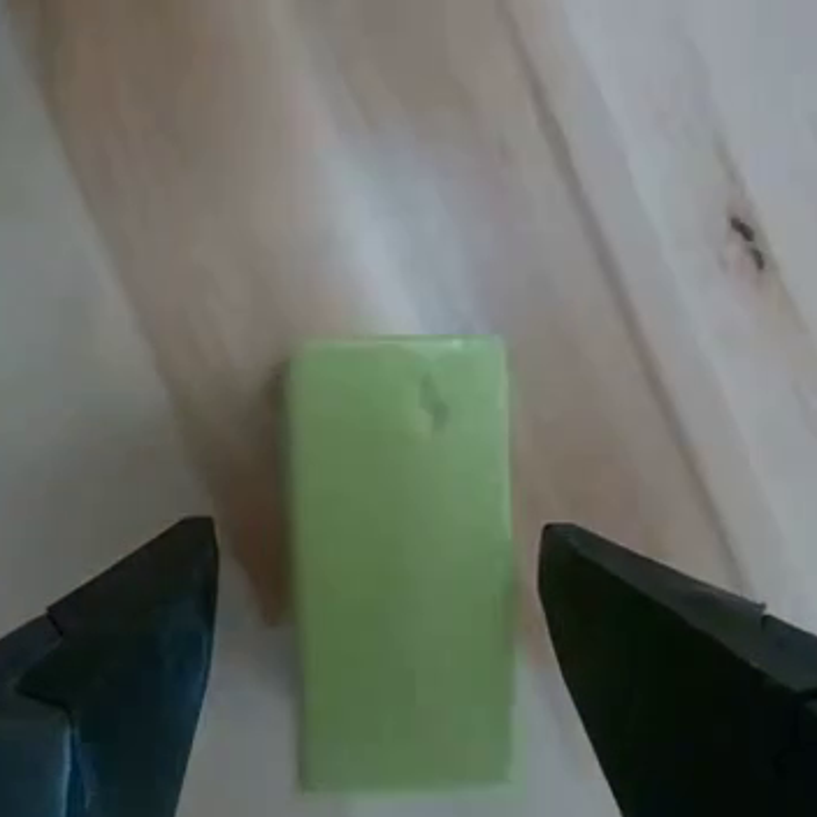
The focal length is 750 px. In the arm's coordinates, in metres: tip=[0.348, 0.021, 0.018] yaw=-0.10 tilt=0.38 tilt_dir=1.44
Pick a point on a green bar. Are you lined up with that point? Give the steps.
Green bar: pixel (400, 451)
Where the gripper would land: (386, 552)
Offset right in the image ≈ 0.000 m
Offset up in the image ≈ 0.015 m
Image right, in the arm's axes = (cos(yaw), sin(yaw)) = (cos(-0.10), sin(-0.10)) = (0.995, -0.100)
Image up, in the arm's axes = (-sin(yaw), cos(yaw)) = (0.100, 0.995)
Move = offset right × image right + offset up × image up = 0.000 × (0.995, -0.100) + 0.015 × (0.100, 0.995) = (0.002, 0.015) m
New position = tip + move = (0.348, 0.021) + (0.002, 0.015) = (0.350, 0.036) m
Distance to move = √(0.002² + 0.015²) = 0.015 m
Lined up (within 0.02 m)? 0.015 < 0.02, so yes
